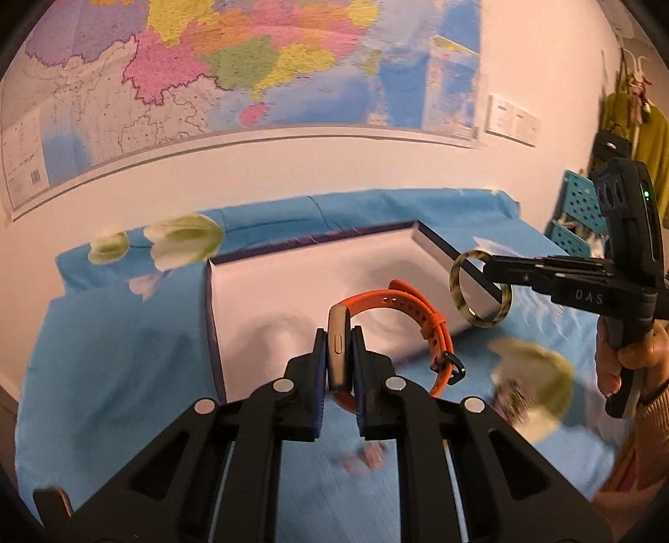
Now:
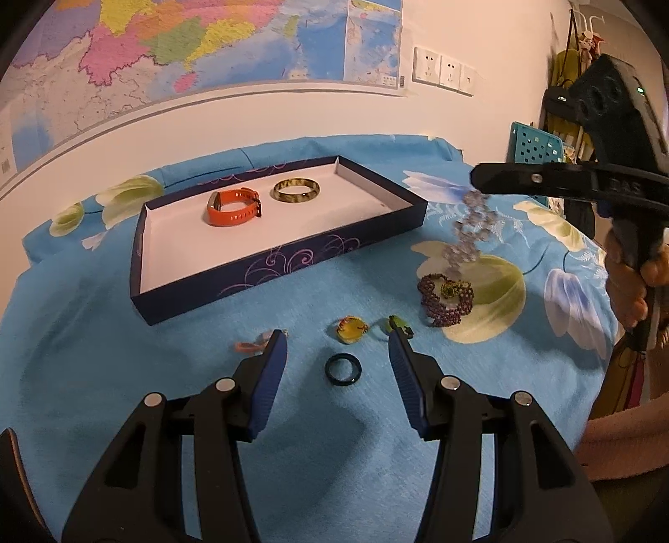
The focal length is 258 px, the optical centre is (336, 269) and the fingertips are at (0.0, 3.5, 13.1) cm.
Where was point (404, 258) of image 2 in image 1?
[481, 359]
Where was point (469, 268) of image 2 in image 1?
[532, 368]
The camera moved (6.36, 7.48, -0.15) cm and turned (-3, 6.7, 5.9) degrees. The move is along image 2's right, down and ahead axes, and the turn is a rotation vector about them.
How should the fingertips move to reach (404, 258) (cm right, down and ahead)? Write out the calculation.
Same point in image 1: (481, 359)
Lens distortion: too large to triangulate
Depth by eye: about 24.0 cm
Right of the camera: about 6.5 cm
Down from the camera: about -1.0 cm
From the fingertips = (right, down, depth) - fingertips = (6.5, -1.0, 24.0) - (0.0, 3.5, 13.1) = (6.5, -4.5, 10.9) cm
If I closed now, would that point be between the fingertips? no
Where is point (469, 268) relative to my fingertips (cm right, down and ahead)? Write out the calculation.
Same point in image 1: (532, 368)
Lens distortion: too large to triangulate
Depth by eye: about 23.1 cm
Right of the camera: about 13.1 cm
Down from the camera: about -0.1 cm
From the fingertips = (right, down, depth) - fingertips = (13.1, -0.1, 23.1) - (0.0, 3.5, 13.1) = (13.1, -3.6, 10.0) cm
If I closed now, would that point be between the fingertips? no
